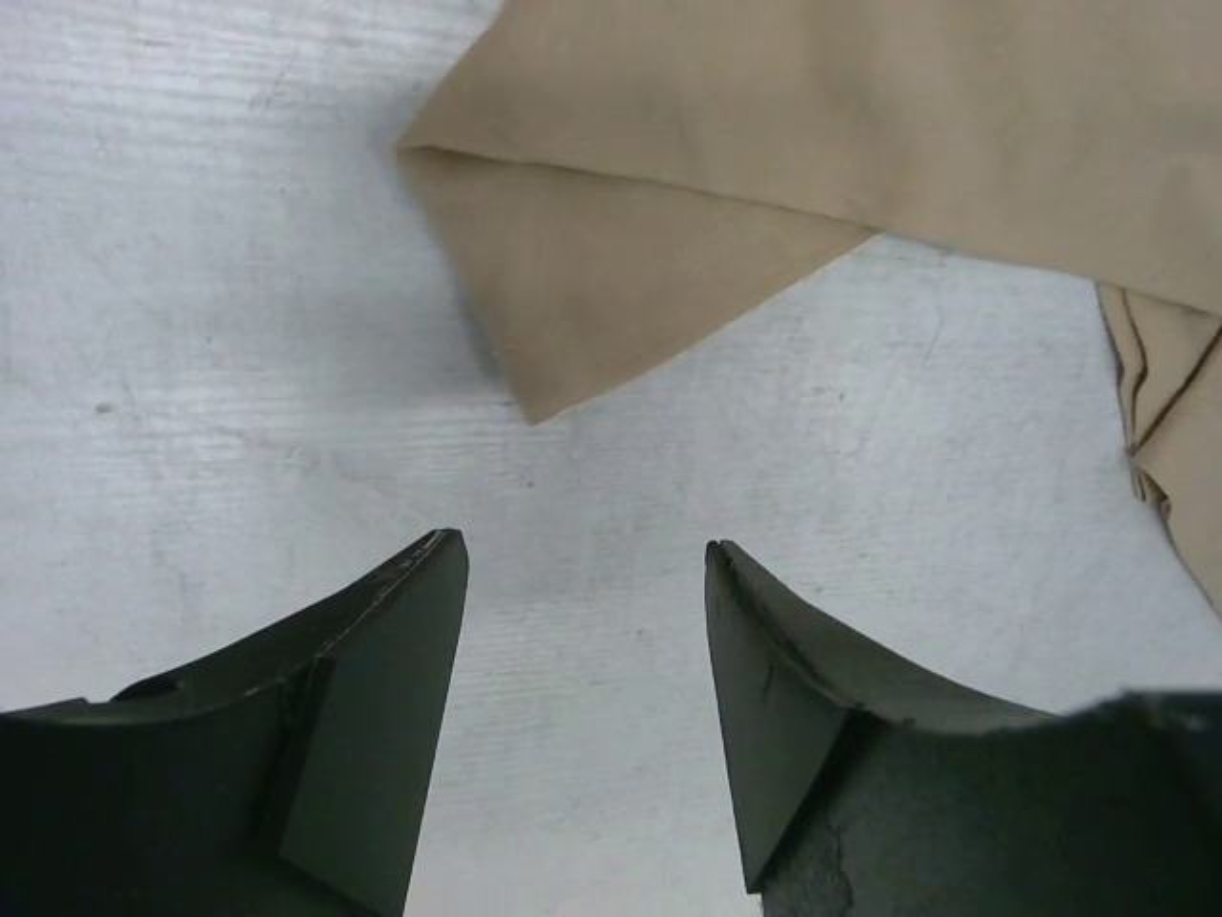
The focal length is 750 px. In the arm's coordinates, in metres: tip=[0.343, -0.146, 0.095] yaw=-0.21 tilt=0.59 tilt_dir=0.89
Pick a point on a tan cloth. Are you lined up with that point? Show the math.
Tan cloth: at (631, 167)
Going straight down, the gripper lands at: (515, 431)
Offset right in the picture ≈ 0.033 m
Offset up in the picture ≈ 0.074 m
Picture right, in the arm's axes = (cos(yaw), sin(yaw)) = (cos(-0.21), sin(-0.21)) = (0.978, -0.208)
Picture up, in the arm's axes = (-sin(yaw), cos(yaw)) = (0.208, 0.978)
Move = offset right × picture right + offset up × picture up = 0.033 × (0.978, -0.208) + 0.074 × (0.208, 0.978) = (0.048, 0.066) m
Target = tip + move = (0.343, -0.146) + (0.048, 0.066) = (0.391, -0.080) m
Length of the move = √(0.048² + 0.066²) = 0.082 m
Lined up (within 0.02 m)? 0.082 ≥ 0.02, so no
